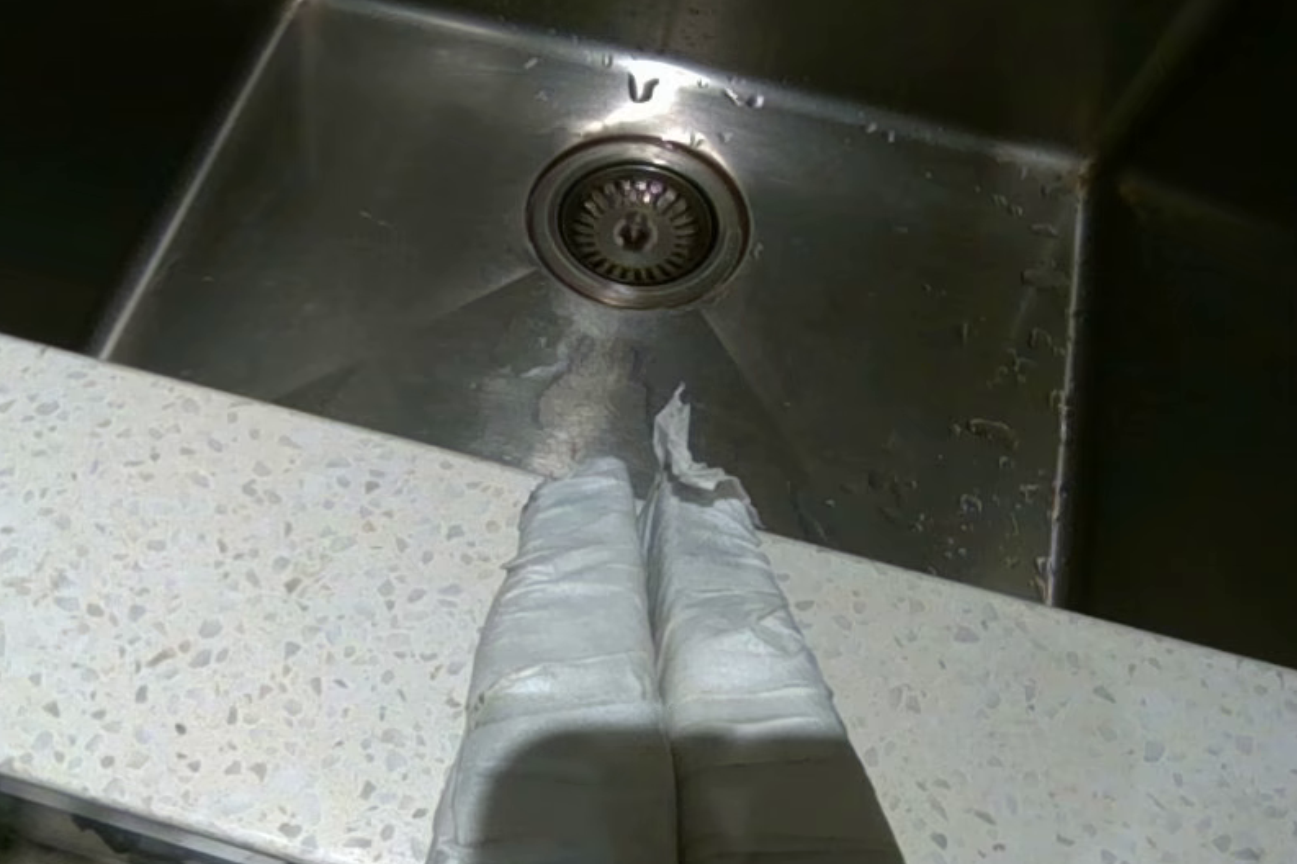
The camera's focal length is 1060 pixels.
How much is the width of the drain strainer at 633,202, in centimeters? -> Approx. 11.8 centimeters.
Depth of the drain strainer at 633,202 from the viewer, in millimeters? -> Approx. 583 millimeters.
